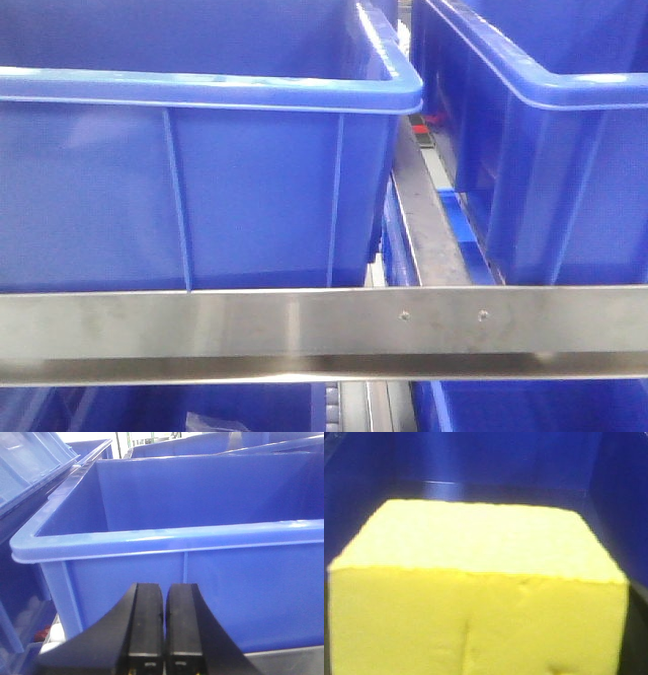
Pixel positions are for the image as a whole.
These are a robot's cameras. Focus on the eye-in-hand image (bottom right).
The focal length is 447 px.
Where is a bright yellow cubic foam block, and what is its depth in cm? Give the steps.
Location: (477, 615)
Edges: (328, 609), (626, 609)
Size in pixels = 626 - 328 = 298 px
Real size ≈ 5.2 cm
Distance from the camera = focal length · real size / size in pixels = 447 · 5.2 / 298 = 7.8 cm
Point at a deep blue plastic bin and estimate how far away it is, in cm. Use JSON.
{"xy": [482, 441], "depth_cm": 67.4}
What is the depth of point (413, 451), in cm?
68.6
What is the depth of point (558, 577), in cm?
7.5
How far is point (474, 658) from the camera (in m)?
0.078
